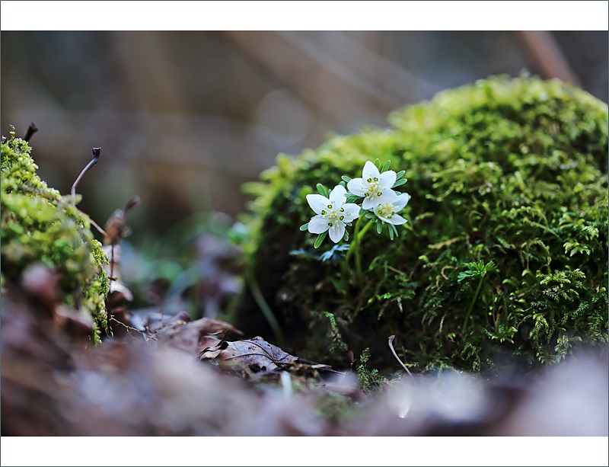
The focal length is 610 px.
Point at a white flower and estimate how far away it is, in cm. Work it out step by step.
Pixel: (332, 213)
Edge pixels: (322, 232), (344, 187)
Apparent size = √((344 - 322)² + (232 - 187)²) = 50 px
Real size ≈ 2.1 cm
Distance from the camera = focal length × real size / apparent size = 610 × 2.1 / 50 = 25.6 cm
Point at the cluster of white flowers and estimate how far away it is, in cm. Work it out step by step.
Pixel: (349, 211)
Edge pixels: (301, 227), (406, 180)
Apparent size = √((406 - 301)² + (227 - 180)²) = 115 px
Real size ≈ 4.8 cm
Distance from the camera = focal length × real size / apparent size = 610 × 4.8 / 115 = 25.5 cm
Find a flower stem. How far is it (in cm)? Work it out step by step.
Pixel: (356, 244)
Edge pixels: (358, 281), (361, 216)
Apparent size = √((361 - 358)² + (281 - 216)²) = 65 px
Real size ≈ 3.0 cm
Distance from the camera = focal length × real size / apparent size = 610 × 3.0 / 65 = 28.2 cm
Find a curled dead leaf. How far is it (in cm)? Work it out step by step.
Pixel: (248, 355)
Edge pixels: (201, 352), (298, 358)
Apparent size = √((298 - 201)² + (358 - 352)²) = 97 px
Real size ≈ 4.0 cm
Distance from the camera = focal length × real size / apparent size = 610 × 4.0 / 97 = 25.2 cm
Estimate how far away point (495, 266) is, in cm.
28.8
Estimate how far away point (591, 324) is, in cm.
26.3
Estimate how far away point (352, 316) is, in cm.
30.5
